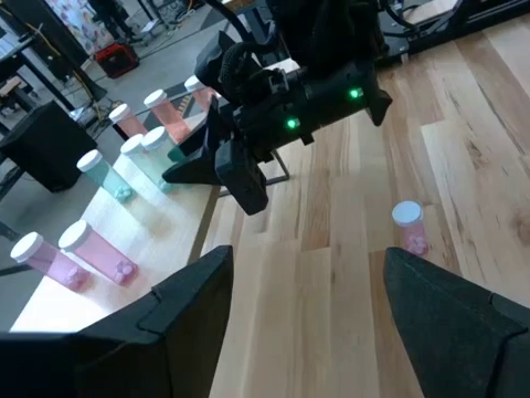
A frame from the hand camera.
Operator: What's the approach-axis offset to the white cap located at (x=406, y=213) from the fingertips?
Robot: around 21.5 centimetres
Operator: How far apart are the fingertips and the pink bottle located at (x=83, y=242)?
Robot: around 23.8 centimetres
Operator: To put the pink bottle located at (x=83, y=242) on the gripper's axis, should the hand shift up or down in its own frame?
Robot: down
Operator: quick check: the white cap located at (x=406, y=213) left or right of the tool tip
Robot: right
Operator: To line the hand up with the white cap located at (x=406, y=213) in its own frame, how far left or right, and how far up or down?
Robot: 10.5 centimetres right / 7.0 centimetres down
